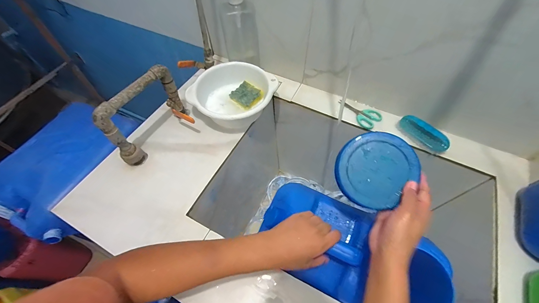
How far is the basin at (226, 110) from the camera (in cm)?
62.5
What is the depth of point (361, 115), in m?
0.639
